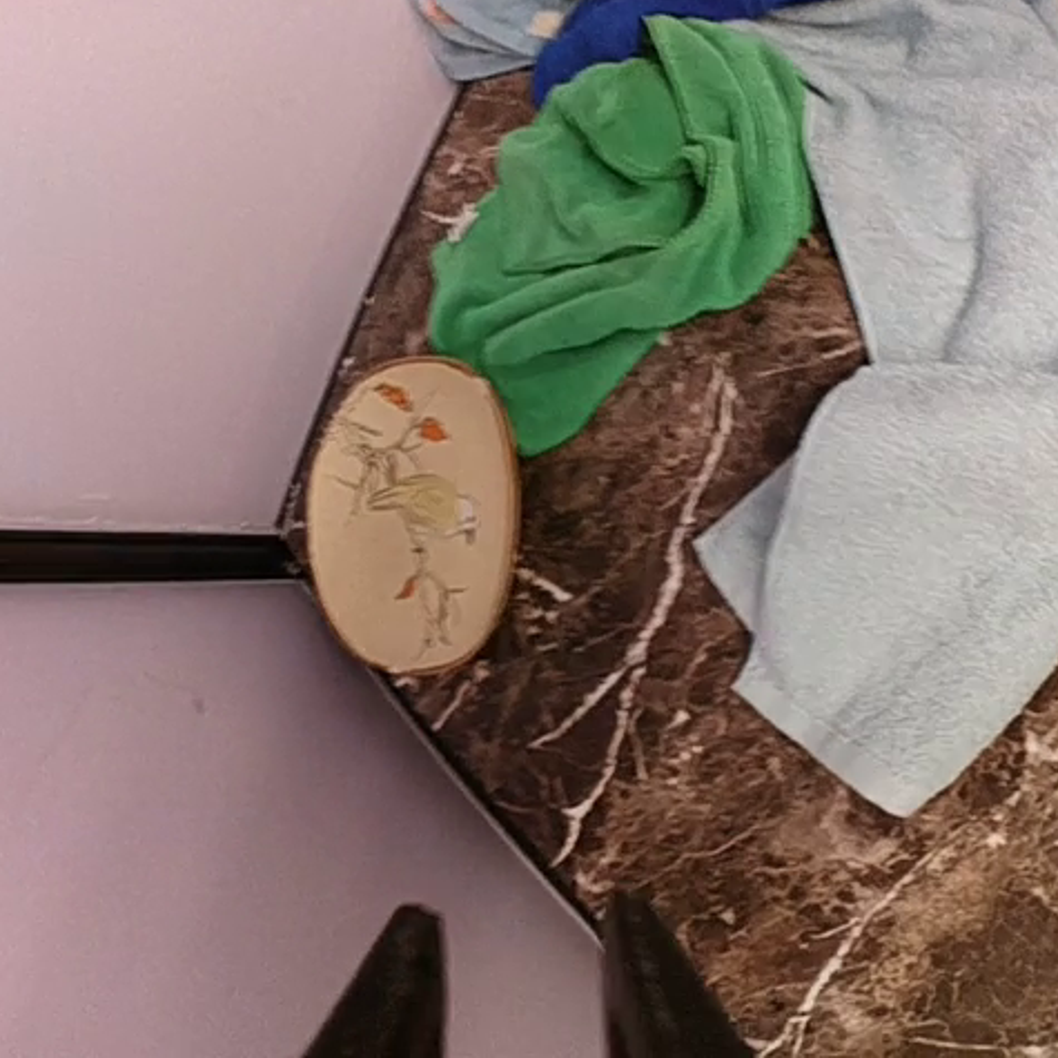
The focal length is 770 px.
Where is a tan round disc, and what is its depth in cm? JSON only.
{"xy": [415, 500], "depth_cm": 47.7}
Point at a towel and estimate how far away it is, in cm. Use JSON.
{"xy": [651, 199], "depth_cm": 33.3}
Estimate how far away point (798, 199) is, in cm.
30.2
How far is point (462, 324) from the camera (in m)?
0.449
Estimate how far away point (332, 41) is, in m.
0.429
